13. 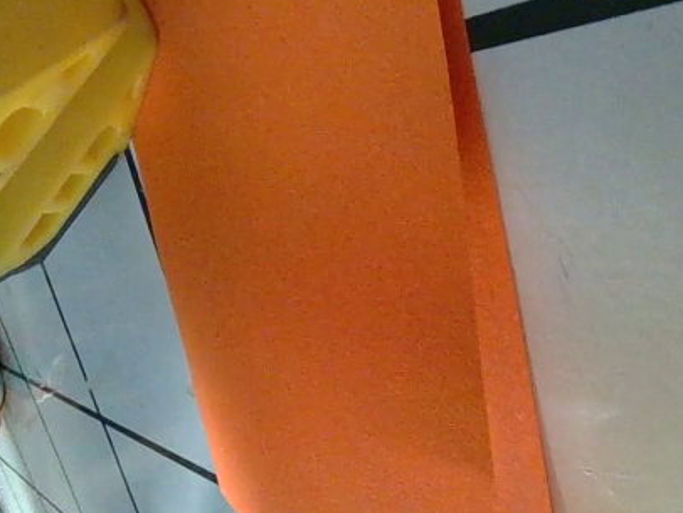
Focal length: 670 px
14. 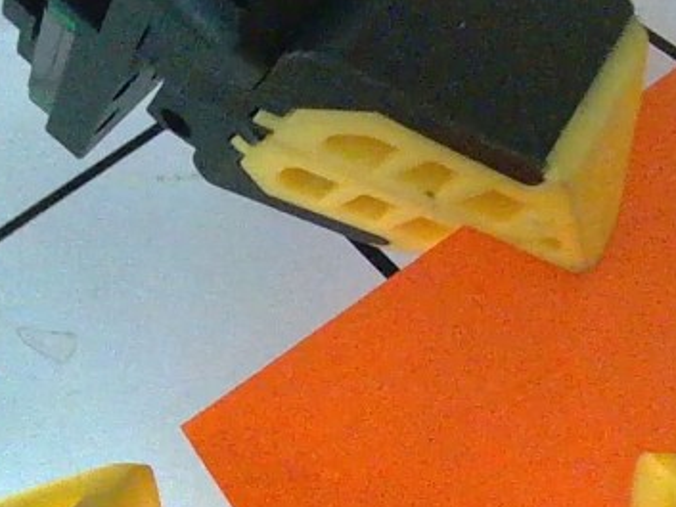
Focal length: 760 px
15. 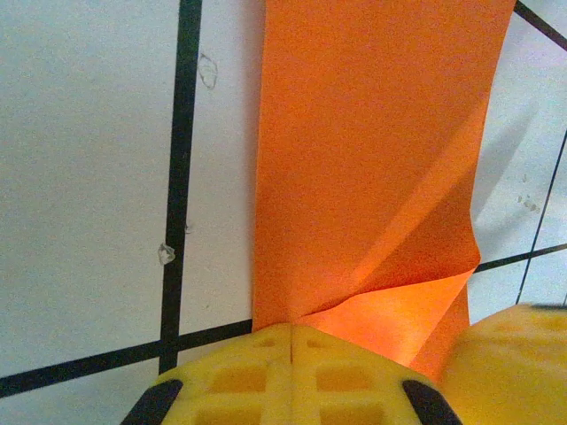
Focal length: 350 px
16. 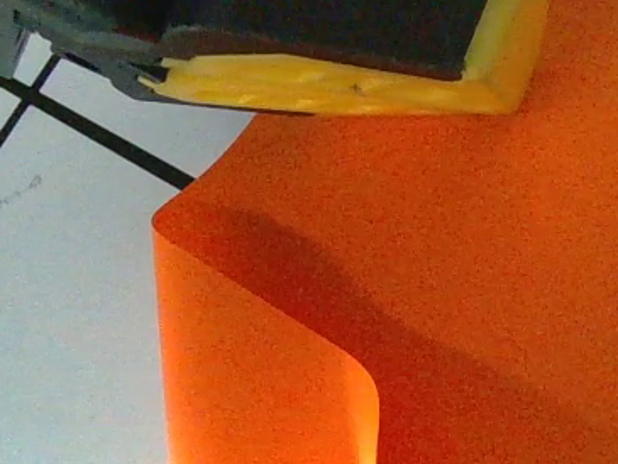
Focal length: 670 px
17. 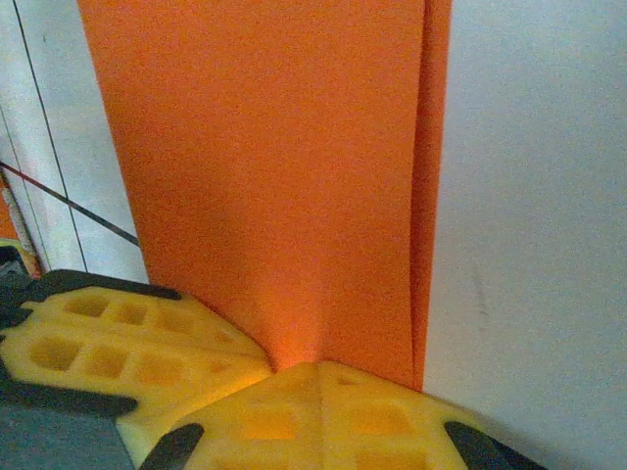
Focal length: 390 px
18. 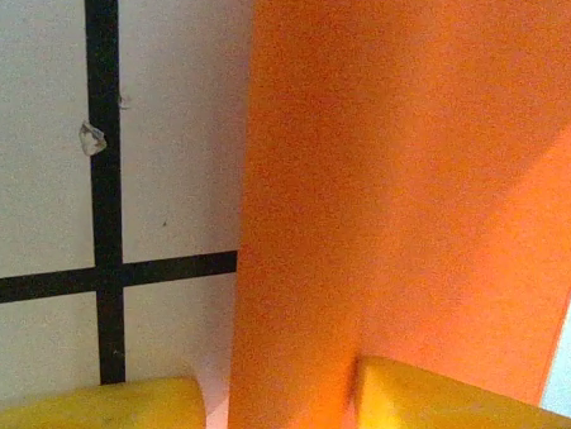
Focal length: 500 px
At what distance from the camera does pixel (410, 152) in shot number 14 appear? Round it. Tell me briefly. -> Looks like 4 inches.
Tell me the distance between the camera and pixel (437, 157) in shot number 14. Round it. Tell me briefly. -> It's 4 inches away.
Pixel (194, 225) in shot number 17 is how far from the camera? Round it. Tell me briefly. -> About 4 inches from the camera.
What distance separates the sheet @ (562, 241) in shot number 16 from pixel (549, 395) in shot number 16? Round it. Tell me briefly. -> Close to 1 inch.
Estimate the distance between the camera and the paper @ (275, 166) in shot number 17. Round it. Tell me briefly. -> Approximately 3 inches.
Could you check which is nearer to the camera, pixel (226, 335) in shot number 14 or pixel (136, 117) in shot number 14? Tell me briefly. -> That's pixel (226, 335) in shot number 14.
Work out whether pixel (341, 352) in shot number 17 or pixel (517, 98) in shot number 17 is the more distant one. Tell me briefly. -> Pixel (341, 352) in shot number 17, by depth.
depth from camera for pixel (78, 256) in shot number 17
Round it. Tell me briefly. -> 8 inches, roughly.
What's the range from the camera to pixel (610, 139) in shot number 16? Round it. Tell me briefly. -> The depth is 5 inches.
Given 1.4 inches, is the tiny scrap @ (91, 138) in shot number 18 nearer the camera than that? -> no
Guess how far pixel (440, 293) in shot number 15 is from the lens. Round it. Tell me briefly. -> About 5 inches from the camera.
